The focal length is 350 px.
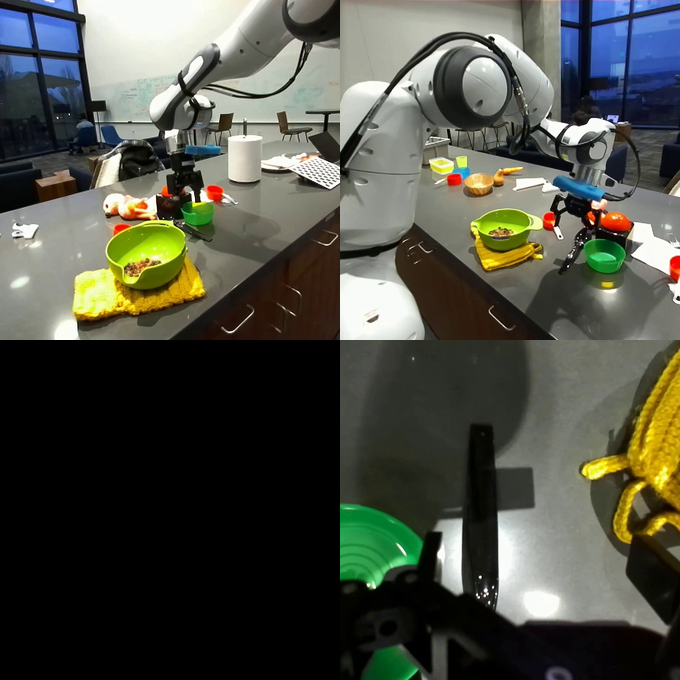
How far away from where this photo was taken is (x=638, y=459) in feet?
0.841

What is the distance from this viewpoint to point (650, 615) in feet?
1.003

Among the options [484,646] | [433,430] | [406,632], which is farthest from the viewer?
[433,430]

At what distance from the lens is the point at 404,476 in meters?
0.239

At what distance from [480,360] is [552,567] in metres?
0.163

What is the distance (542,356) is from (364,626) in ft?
0.748

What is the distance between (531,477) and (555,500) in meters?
0.027

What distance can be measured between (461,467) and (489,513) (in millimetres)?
40

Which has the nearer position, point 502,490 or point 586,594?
point 502,490

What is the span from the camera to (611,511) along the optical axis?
11.25 inches

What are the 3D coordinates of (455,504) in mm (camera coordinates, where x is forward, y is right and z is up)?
(251, -40, 4)

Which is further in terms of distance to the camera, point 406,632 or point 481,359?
point 481,359

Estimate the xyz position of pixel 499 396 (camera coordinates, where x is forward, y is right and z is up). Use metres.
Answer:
(0.253, -0.008, 0.083)

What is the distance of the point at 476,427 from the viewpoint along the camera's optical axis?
0.249 metres

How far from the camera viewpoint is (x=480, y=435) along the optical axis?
250 mm

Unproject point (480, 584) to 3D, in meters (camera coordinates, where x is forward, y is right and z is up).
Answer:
(0.250, -0.022, -0.054)

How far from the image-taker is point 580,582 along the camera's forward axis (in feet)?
0.934

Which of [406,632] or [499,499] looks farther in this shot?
[499,499]

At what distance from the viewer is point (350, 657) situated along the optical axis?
0.079 meters

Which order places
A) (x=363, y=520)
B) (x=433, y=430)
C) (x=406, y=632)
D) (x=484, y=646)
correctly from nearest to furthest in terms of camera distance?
(x=484, y=646), (x=406, y=632), (x=363, y=520), (x=433, y=430)

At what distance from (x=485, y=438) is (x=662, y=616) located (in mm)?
163

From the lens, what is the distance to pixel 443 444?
24.5 cm

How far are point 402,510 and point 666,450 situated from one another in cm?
19.0
